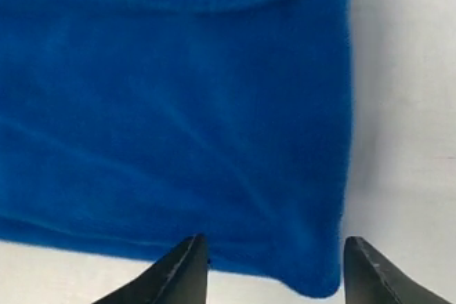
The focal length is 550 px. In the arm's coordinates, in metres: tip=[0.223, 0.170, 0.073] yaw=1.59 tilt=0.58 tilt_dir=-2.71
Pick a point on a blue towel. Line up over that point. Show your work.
Blue towel: pixel (100, 65)
Going straight down, the gripper lands at: (311, 187)
Offset right in the picture ≈ -0.081 m
Offset up in the picture ≈ 0.041 m
Picture right, in the arm's axes = (cos(yaw), sin(yaw)) = (cos(1.59), sin(1.59)) = (-0.019, 1.000)
Picture up, in the arm's axes = (-sin(yaw), cos(yaw)) = (-1.000, -0.019)
Move = offset right · picture right + offset up · picture up = -0.081 · (-0.019, 1.000) + 0.041 · (-1.000, -0.019) = (-0.039, -0.082) m
Goal = tip + move = (0.223, 0.170) + (-0.039, -0.082) = (0.184, 0.088) m
Length of the move = √((-0.039)² + (-0.082)²) = 0.091 m
Lined up before moving (within 0.02 m)? 0.091 ≥ 0.02, so no
